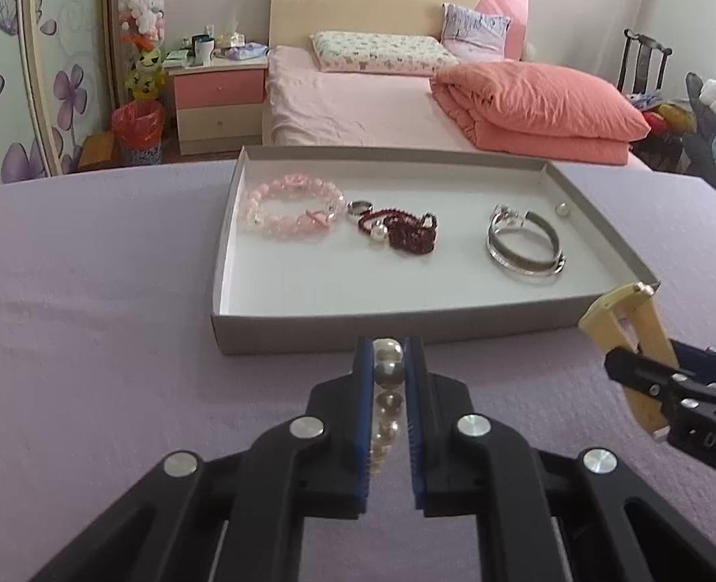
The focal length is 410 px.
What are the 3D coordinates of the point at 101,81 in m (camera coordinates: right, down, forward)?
(-1.325, -1.001, 1.572)

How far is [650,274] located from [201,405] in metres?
0.338

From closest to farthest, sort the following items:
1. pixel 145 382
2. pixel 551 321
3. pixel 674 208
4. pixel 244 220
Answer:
pixel 145 382 < pixel 551 321 < pixel 244 220 < pixel 674 208

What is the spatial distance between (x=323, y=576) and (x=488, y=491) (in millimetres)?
136

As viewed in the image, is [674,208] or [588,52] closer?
[674,208]

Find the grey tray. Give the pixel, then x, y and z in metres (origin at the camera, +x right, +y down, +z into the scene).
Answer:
[391,328], at (0.019, 0.021, 0.233)

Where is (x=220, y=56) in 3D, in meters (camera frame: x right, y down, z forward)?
(-0.675, -1.077, 1.625)

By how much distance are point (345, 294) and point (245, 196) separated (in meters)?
0.132

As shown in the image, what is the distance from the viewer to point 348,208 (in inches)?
13.50

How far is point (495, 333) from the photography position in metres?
0.256

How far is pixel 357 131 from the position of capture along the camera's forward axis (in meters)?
1.183

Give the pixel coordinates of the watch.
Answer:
[625, 327]

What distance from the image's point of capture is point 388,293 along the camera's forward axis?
285 millimetres

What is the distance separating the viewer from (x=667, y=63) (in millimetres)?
1917

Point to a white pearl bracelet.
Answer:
(386, 387)

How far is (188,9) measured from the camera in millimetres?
1588

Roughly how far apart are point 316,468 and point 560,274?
11.88 inches

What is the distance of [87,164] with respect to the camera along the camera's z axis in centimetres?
134.9

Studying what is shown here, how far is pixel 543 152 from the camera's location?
1.181 metres

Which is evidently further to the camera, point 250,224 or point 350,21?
point 350,21
